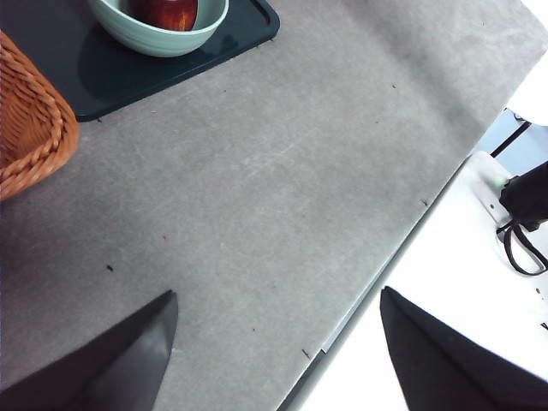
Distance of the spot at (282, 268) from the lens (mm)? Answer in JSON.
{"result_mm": 326}
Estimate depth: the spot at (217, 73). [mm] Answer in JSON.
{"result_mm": 384}
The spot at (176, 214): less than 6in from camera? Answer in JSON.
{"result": false}
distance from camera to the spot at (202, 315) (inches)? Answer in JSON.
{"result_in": 11.2}
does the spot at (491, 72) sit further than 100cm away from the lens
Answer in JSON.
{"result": false}
